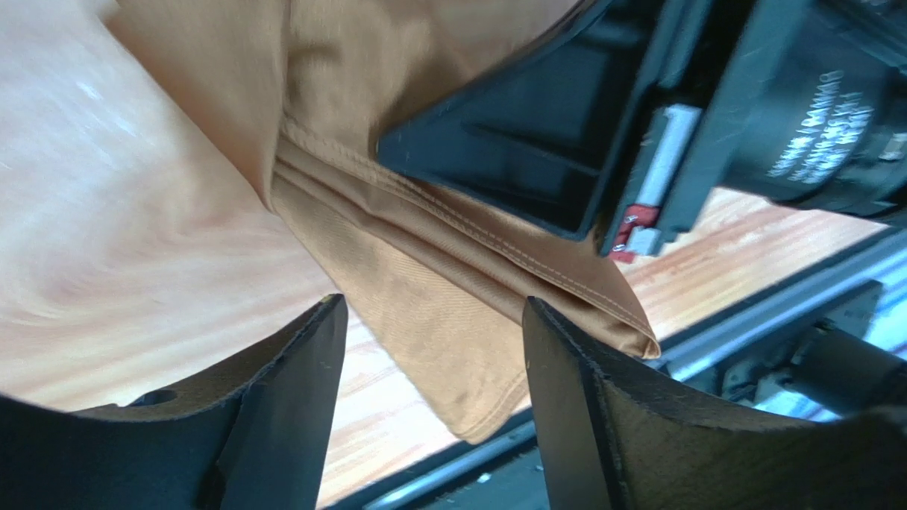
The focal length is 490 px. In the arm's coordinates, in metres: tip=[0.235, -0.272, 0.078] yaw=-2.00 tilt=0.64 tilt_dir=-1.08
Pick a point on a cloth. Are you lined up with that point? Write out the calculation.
Cloth: at (298, 60)
Where the gripper would land if lowered straight down: (370, 238)
Error right in the image ≈ -0.024 m
Error up in the image ≈ 0.071 m
Image right, in the arm's axes = (cos(yaw), sin(yaw)) = (cos(-2.00), sin(-2.00)) = (-0.416, -0.909)
Image up, in the arm's axes = (-sin(yaw), cos(yaw)) = (0.909, -0.416)
Move = error right * image right + error up * image up = -0.024 * (-0.416, -0.909) + 0.071 * (0.909, -0.416) = (0.075, -0.008) m
Goal = tip + move = (0.235, -0.272) + (0.075, -0.008) = (0.310, -0.280) m
Distance to move = sqrt(0.075^2 + (-0.008)^2) = 0.075 m
Lined up (within 0.02 m)? 0.075 >= 0.02, so no
